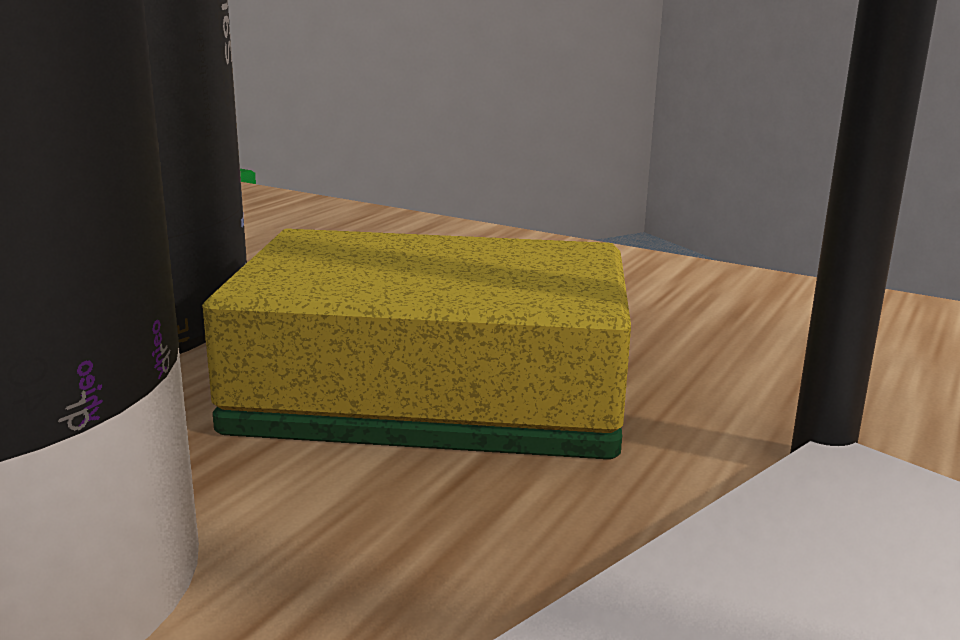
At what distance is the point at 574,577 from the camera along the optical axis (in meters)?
0.170

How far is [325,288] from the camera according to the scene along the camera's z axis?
213 mm

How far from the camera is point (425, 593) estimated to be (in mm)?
165

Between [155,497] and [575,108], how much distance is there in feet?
10.948

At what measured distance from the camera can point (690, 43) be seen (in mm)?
3330

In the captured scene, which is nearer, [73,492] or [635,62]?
[73,492]

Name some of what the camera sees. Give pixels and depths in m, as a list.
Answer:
- sponge (424, 343): 0.203 m

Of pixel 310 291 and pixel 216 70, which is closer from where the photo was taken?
pixel 310 291

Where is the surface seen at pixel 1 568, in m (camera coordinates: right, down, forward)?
(-0.065, 0.034, 0.129)

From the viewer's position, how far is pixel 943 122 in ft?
8.377

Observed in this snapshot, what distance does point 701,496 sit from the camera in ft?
0.644

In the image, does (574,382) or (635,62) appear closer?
(574,382)

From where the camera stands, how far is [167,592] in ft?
0.515

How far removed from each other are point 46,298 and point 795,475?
0.459ft

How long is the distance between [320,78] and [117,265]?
2862mm

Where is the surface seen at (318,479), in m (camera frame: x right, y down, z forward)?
(-0.034, 0.034, 0.200)

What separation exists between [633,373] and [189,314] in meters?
0.119

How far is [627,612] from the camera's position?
148 mm
